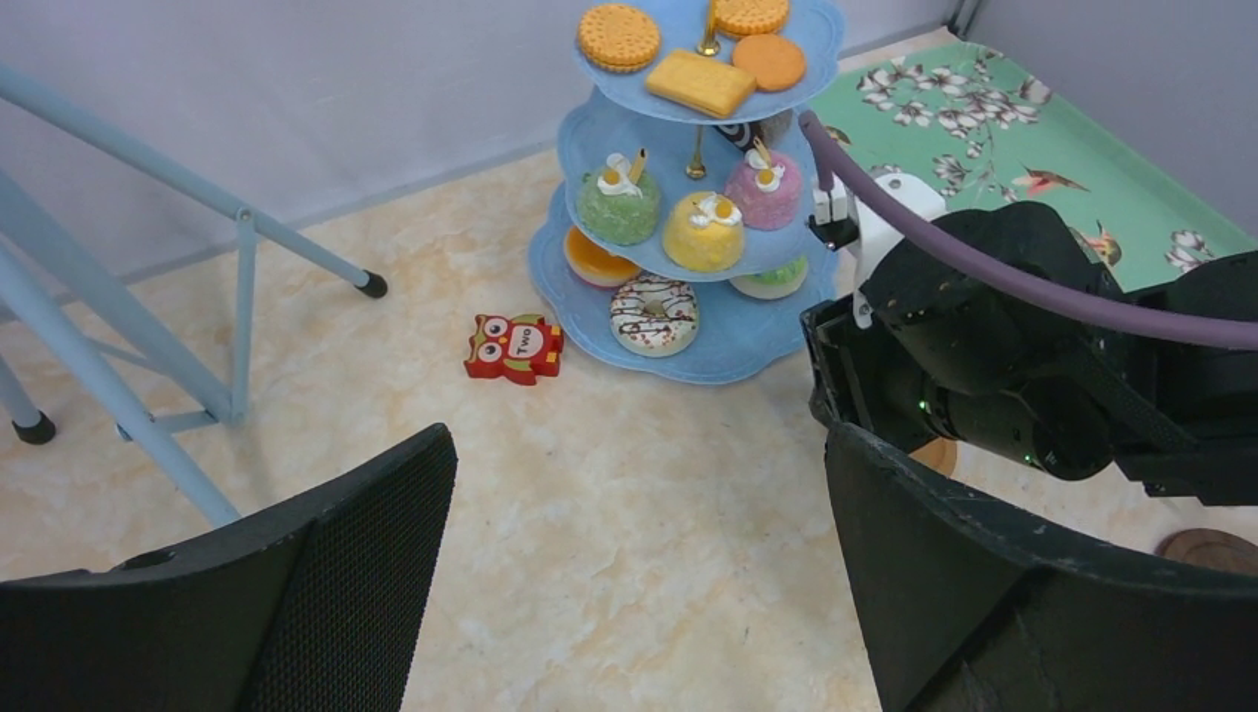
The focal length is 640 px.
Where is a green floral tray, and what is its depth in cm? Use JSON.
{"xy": [941, 114], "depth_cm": 67.4}
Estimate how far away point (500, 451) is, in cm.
45.8
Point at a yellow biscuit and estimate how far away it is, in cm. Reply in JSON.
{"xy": [692, 80], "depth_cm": 35.4}
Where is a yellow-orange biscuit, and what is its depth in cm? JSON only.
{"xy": [766, 55], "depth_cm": 36.7}
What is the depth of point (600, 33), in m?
0.37
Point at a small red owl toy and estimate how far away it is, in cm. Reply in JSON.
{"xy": [516, 344], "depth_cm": 48.7}
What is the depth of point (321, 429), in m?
0.47
